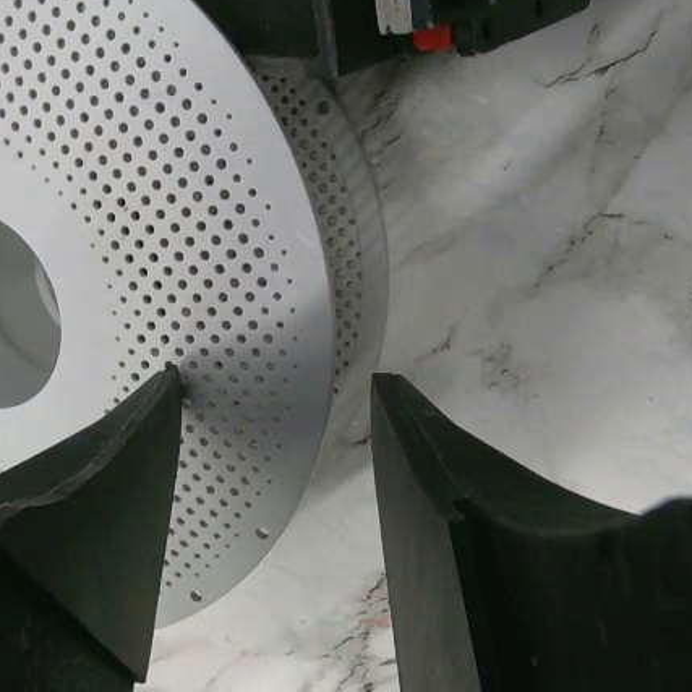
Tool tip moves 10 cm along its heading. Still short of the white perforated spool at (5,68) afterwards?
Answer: No.
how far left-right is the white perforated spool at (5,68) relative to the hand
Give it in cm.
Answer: Left: 6.3 cm.
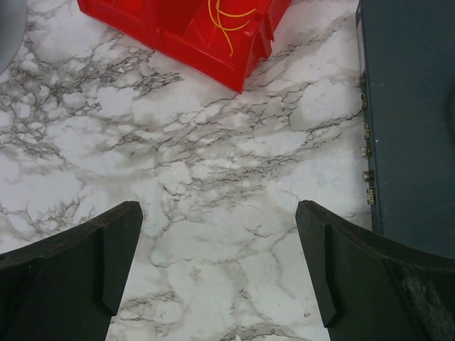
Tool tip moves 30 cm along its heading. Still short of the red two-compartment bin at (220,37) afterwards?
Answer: No.
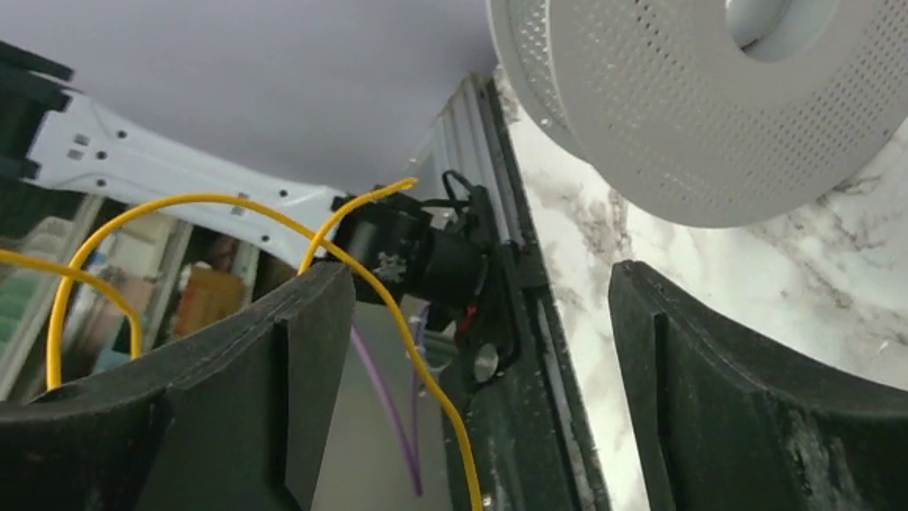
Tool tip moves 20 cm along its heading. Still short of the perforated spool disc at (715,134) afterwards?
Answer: No.
